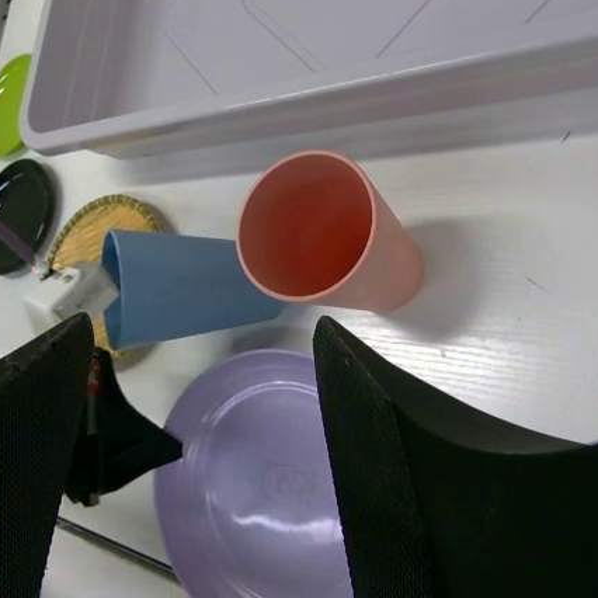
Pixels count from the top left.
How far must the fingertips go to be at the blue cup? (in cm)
About 22.7 cm.
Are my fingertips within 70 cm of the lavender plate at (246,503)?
Yep.
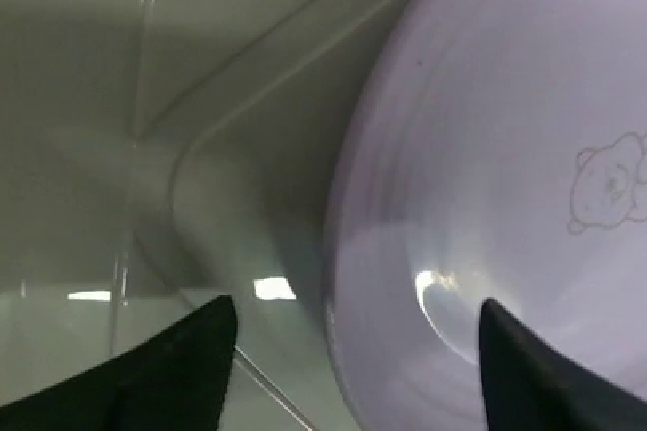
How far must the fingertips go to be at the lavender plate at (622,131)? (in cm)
About 9.2 cm.
